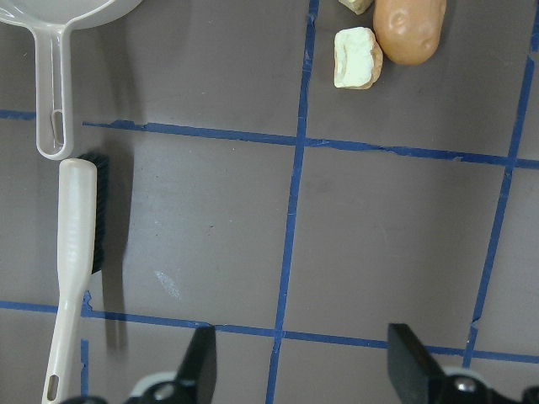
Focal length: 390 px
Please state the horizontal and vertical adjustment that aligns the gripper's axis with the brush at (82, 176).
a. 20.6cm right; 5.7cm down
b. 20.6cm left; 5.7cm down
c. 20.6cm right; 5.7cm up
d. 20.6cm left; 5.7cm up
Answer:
d. 20.6cm left; 5.7cm up
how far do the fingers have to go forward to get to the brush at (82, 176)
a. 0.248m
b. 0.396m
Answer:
a. 0.248m
